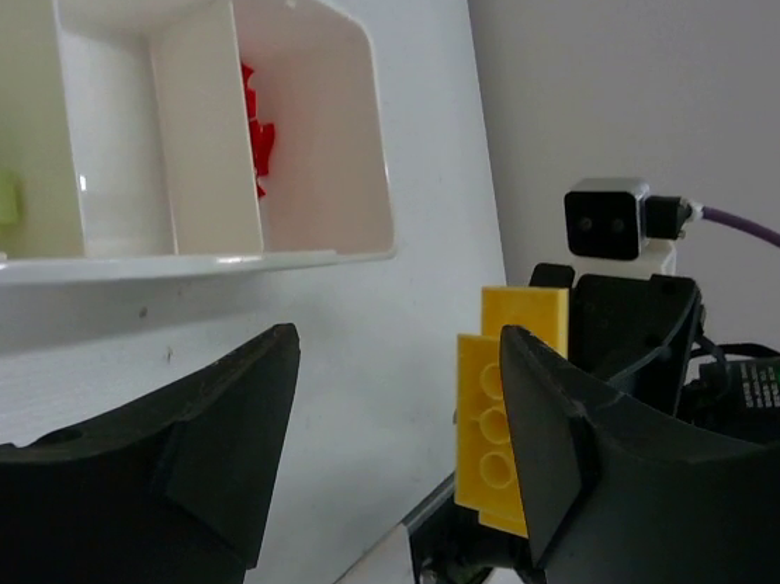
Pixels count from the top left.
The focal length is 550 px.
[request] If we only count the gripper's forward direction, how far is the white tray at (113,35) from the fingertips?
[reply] 7 inches more.
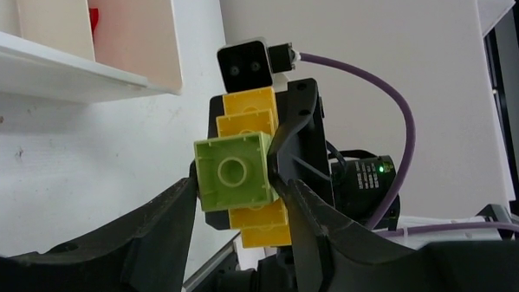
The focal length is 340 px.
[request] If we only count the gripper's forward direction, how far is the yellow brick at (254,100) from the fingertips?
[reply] 3 inches more.
